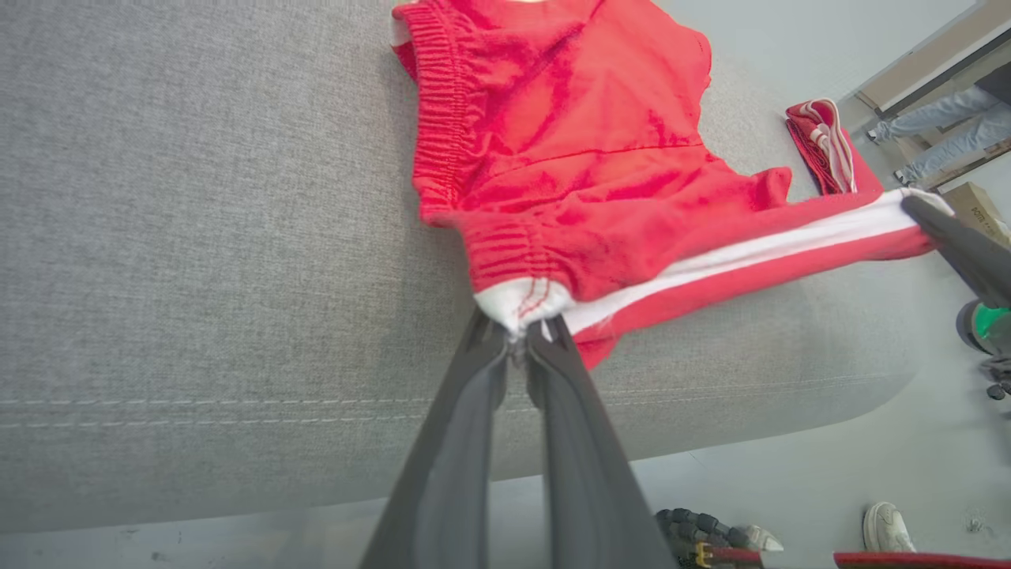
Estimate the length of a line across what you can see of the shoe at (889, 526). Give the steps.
Real size ≈ 7.7 cm
Edge pixels: (862, 526), (905, 526)
Apparent size = 905 − 862 = 43 px
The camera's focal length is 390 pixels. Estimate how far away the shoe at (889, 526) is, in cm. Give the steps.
Depth = focal length × real size / apparent size = 390 × 7.7 / 43 = 69.8 cm
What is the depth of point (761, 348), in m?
0.266
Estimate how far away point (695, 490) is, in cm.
57.8
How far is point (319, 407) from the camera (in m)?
0.140
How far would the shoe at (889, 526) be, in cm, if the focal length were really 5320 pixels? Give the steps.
Depth = focal length × real size / apparent size = 5320 × 7.7 / 43 = 952.7 cm
